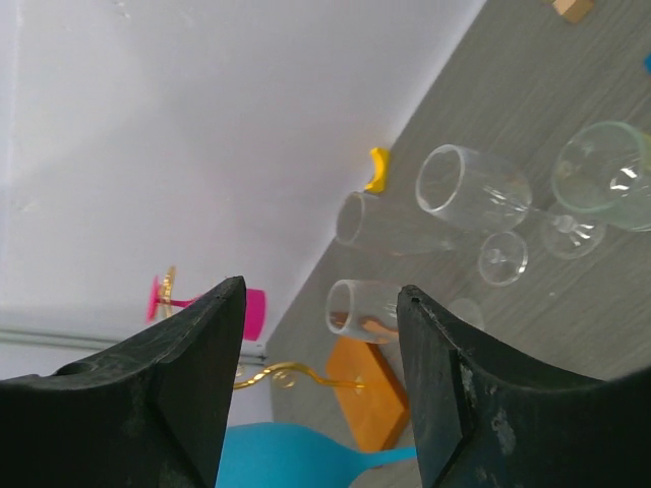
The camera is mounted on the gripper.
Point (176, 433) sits 8.4 cm from the camera.
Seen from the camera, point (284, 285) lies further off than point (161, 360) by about 94.2 cm.
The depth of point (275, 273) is 99.5 cm.
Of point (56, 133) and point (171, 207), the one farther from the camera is point (171, 207).
